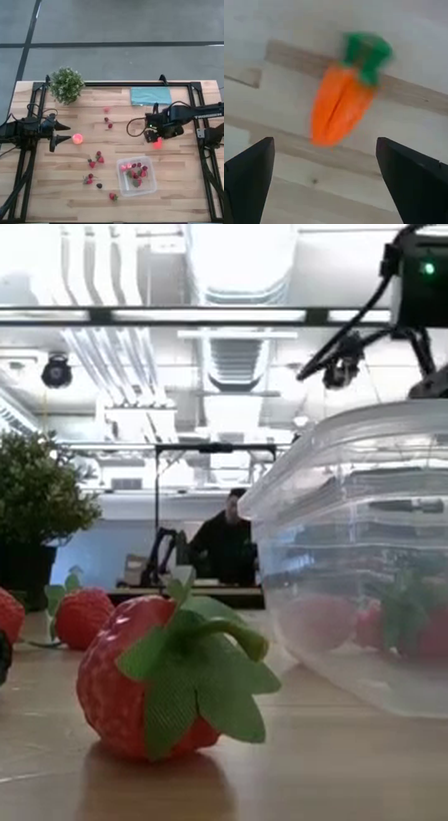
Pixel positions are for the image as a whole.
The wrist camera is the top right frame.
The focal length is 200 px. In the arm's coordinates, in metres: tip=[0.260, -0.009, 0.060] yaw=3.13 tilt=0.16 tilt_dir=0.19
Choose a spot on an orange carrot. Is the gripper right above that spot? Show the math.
Orange carrot: at (341, 109)
Going straight down, the gripper lands at: (336, 112)
Offset right in the picture ≈ 0.003 m
Offset up in the picture ≈ 0.003 m
Picture right, in the arm's axes = (cos(yaw), sin(yaw)) = (cos(3.13), sin(3.13)) = (-1.000, 0.012)
Picture up, in the arm's axes = (-sin(yaw), cos(yaw)) = (-0.012, -1.000)
Move = offset right × picture right + offset up × picture up = 0.003 × (-1.000, 0.012) + 0.003 × (-0.012, -1.000) = (-0.003, -0.003) m
Target = tip + move = (0.260, -0.009) + (-0.003, -0.003) = (0.257, -0.012) m
Distance to move = √((-0.003)² + (-0.003)²) = 0.004 m
Lined up (within 0.02 m)? 0.004 < 0.02, so yes
